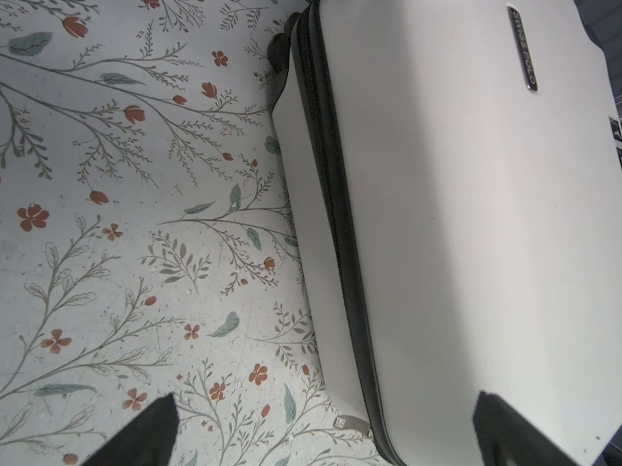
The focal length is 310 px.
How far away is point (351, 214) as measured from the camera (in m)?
0.218

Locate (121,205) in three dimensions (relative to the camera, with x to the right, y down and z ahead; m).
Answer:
(-0.147, -0.020, 0.249)

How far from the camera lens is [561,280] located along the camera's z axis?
0.166 m

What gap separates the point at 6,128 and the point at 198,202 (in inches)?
5.14

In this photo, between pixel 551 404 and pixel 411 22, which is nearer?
pixel 551 404

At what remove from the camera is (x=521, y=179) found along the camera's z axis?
0.163 m

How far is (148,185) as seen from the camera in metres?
0.262

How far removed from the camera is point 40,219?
0.221 metres

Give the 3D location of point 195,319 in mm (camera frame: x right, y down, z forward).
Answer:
(-94, 67, 257)

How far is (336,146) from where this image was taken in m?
0.228

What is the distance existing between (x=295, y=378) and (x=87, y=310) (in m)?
0.175

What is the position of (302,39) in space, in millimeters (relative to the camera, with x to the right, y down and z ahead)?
(-6, -148, 255)

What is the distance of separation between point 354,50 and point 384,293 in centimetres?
15.3

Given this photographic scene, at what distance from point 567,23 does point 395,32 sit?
18.4 centimetres

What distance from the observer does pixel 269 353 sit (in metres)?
0.283

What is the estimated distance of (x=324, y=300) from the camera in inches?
10.63

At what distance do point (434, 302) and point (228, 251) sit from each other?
0.613ft

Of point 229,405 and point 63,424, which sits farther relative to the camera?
point 229,405

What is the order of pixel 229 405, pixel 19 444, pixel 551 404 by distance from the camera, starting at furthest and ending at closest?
pixel 229 405 → pixel 19 444 → pixel 551 404

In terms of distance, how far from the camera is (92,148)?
0.811 ft

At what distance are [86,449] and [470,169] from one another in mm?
284

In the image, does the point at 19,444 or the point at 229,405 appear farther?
the point at 229,405

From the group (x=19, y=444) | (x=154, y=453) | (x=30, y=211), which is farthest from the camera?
(x=30, y=211)
